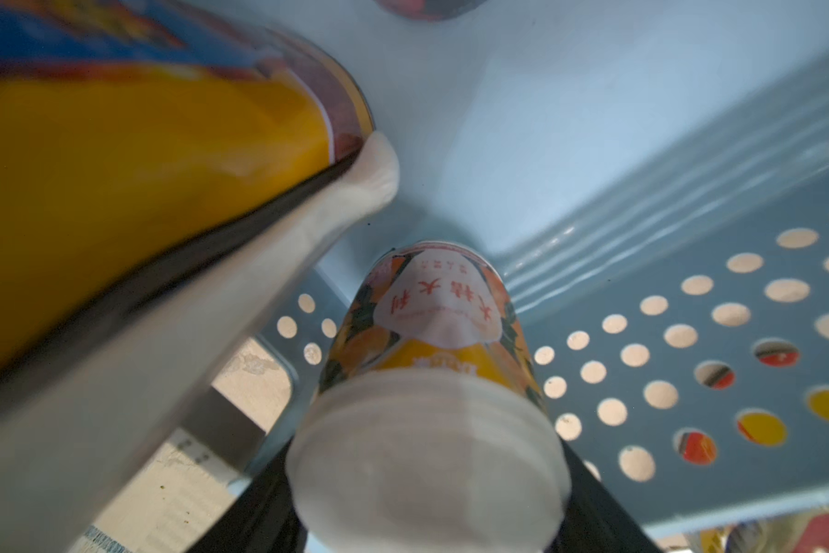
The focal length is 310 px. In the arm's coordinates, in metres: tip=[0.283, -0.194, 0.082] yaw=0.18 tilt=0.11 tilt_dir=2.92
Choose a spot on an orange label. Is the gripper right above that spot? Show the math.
Orange label: at (431, 335)
Going straight down, the gripper lands at: (443, 318)
Offset right in the image ≈ 0.002 m
Offset up in the image ≈ 0.044 m (measured parallel to the ground, though from here the point appears below the landing spot)
Image right, in the arm's axes = (cos(yaw), sin(yaw)) = (cos(0.18), sin(0.18)) = (0.984, 0.179)
Image up, in the arm's axes = (-sin(yaw), cos(yaw)) = (-0.179, 0.984)
Move = offset right × image right + offset up × image up = 0.002 × (0.984, 0.179) + 0.044 × (-0.179, 0.984) = (-0.006, 0.044) m
Target = tip + move = (0.283, -0.194) + (-0.006, 0.044) = (0.277, -0.150) m
Distance to move = √((-0.006)² + 0.044²) = 0.044 m
Lined up (within 0.02 m)? 0.044 ≥ 0.02, so no
